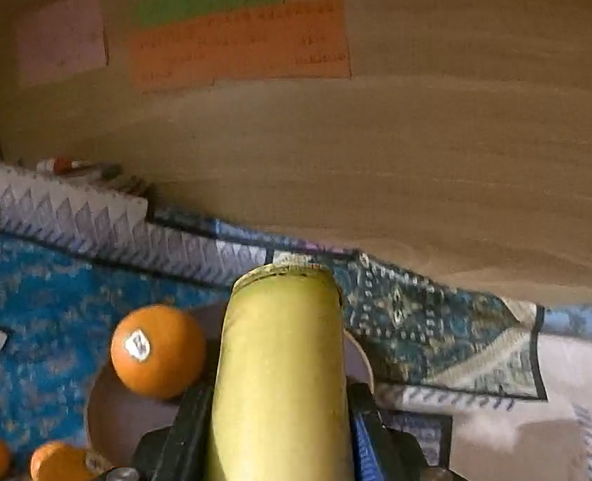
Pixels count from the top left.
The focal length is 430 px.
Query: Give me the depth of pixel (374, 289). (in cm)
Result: 36.0cm
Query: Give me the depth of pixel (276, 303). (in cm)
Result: 11.3cm
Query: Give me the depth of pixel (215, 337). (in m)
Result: 0.331m
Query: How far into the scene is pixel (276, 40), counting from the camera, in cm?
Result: 31.9cm
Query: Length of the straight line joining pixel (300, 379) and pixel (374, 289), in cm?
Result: 27.2cm
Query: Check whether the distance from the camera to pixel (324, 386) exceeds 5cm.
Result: Yes
